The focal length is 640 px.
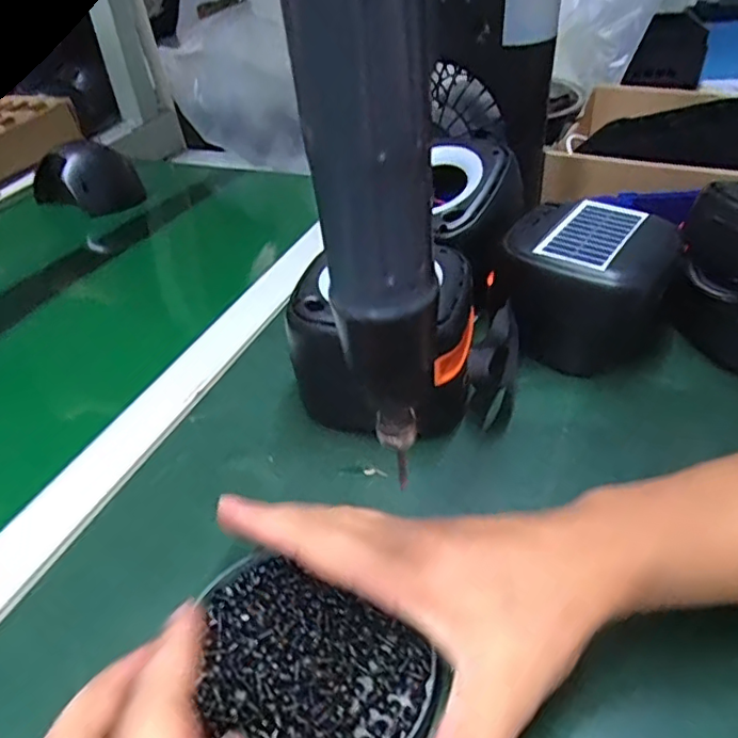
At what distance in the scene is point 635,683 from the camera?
27.1cm

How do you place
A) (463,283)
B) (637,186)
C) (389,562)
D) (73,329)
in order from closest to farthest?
(389,562) < (463,283) < (637,186) < (73,329)

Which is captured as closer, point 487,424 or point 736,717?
point 736,717

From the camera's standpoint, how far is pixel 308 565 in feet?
0.860

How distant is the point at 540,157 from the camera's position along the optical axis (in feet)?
1.769

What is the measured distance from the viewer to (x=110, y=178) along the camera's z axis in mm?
716

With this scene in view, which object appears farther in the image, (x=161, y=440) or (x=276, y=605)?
(x=161, y=440)

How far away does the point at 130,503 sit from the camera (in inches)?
14.62

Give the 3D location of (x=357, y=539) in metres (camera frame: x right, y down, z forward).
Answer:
(-0.005, 0.071, 0.266)

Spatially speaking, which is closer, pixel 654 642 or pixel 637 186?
pixel 654 642

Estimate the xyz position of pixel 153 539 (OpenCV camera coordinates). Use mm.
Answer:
(-121, 95, 356)

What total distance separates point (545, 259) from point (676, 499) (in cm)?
17.5

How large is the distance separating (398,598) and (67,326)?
3.387ft

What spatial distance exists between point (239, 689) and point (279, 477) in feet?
0.441

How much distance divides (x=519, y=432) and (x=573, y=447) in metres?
0.033

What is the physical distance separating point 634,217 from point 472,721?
0.337 metres

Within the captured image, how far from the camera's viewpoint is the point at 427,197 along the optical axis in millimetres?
171

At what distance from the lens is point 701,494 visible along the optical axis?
26.9 cm

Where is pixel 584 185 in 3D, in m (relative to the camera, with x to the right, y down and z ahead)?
(0.196, -0.167, 0.576)

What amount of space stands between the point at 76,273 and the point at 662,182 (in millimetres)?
905

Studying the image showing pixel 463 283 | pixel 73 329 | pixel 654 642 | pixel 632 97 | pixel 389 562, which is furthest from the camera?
pixel 73 329

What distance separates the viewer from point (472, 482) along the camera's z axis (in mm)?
380

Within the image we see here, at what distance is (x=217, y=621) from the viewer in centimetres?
29.2
